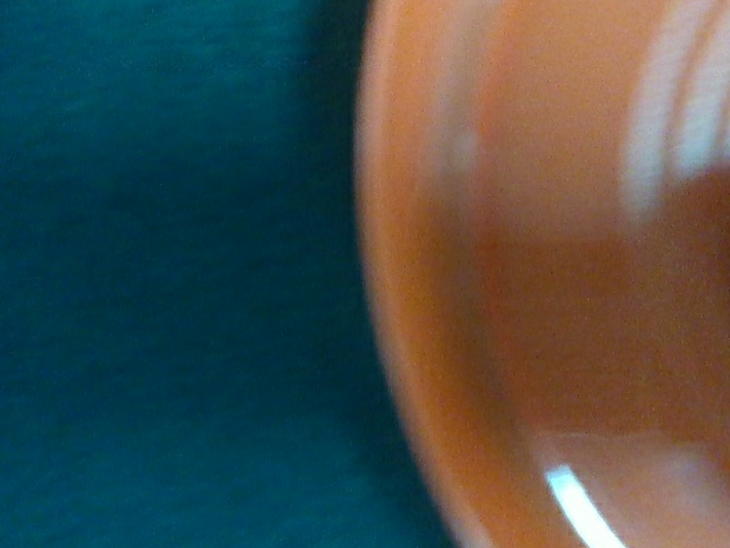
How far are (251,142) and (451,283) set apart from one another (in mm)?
36

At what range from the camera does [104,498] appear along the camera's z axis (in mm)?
123

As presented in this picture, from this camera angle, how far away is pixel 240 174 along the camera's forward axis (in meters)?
0.12

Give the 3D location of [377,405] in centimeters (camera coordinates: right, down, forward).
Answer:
(0.2, 1.9, 12.3)

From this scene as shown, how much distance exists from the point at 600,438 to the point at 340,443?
0.122ft

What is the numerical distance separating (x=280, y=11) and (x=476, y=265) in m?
0.05

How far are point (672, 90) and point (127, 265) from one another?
0.08 m

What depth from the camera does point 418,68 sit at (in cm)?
11.2

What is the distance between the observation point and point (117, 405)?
0.402 ft

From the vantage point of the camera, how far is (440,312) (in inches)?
4.48

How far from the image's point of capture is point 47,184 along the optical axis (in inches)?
4.81

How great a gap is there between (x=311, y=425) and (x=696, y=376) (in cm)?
5.5

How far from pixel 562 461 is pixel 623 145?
4.6cm

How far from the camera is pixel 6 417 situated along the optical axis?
0.12 m

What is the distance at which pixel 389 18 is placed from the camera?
0.10 meters

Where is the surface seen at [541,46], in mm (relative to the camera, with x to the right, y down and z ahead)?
(25, -32, 120)

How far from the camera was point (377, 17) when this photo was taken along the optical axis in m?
0.10

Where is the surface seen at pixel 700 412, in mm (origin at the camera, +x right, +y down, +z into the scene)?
(47, 20, 122)
